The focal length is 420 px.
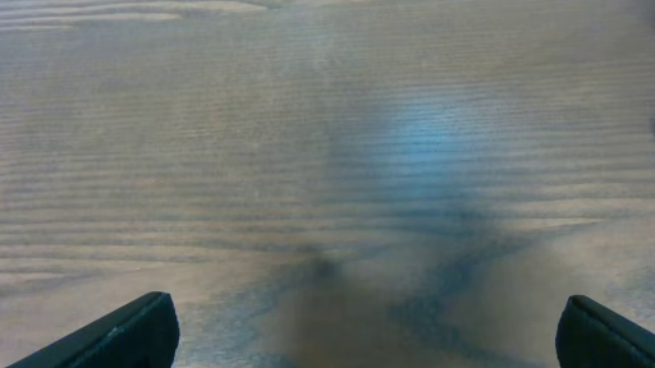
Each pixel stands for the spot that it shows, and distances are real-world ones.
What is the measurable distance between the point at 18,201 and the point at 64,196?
2.6 centimetres

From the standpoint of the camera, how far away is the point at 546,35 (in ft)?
0.84

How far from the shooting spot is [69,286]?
0.21 meters

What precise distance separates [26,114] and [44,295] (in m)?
0.12

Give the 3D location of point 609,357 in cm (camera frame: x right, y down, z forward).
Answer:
(5.1, 3.2, 7.2)

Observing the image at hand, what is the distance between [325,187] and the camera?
0.735ft

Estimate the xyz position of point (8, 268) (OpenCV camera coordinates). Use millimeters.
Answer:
(-160, 43, 224)

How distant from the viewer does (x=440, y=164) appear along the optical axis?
0.22m

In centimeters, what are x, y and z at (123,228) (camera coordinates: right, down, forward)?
(-10.6, 2.3, 22.7)

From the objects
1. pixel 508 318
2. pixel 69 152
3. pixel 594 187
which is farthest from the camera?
pixel 69 152

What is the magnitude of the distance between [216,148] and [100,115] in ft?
0.27

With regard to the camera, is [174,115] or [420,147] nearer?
[420,147]

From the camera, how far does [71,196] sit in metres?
0.24

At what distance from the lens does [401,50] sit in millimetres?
263

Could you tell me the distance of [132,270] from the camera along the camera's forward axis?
8.48 inches

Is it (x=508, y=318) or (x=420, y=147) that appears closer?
(x=508, y=318)

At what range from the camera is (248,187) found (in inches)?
9.04

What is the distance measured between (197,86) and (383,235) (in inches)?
5.99

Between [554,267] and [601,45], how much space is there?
0.16m

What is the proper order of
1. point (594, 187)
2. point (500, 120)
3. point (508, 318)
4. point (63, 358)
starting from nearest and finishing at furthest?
point (63, 358), point (508, 318), point (594, 187), point (500, 120)

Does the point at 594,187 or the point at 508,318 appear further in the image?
the point at 594,187

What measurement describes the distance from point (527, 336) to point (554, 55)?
0.17 meters

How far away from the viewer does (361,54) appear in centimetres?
26.5
